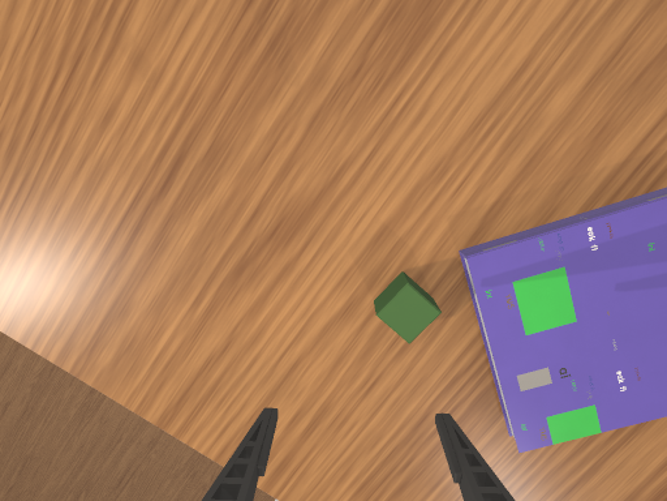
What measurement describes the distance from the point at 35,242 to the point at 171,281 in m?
0.095

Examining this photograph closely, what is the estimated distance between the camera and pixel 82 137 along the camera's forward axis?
259mm

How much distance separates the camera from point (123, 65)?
24.9 cm

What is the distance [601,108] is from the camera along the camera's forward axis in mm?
243

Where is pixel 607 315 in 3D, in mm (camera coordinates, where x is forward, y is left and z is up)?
(252, -170, -40)

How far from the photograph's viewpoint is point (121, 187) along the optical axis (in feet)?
0.870

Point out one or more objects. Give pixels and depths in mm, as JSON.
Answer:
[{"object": "book", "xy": [576, 321], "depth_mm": 254}, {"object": "cube", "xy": [405, 307], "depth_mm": 246}]

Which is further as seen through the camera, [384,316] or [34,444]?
[34,444]

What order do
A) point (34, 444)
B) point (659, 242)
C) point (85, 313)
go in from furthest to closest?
point (34, 444)
point (85, 313)
point (659, 242)

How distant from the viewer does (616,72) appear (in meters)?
0.239

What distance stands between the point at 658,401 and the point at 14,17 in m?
0.468

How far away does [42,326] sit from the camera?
289mm

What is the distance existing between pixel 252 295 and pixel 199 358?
6.2cm

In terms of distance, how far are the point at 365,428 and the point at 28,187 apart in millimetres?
283

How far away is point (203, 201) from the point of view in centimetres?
26.5

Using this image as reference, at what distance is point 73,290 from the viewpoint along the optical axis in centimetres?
28.2

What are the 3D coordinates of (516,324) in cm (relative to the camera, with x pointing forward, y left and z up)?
(25.6, -11.5, -4.6)

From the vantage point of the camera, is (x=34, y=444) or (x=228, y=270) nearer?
(x=228, y=270)
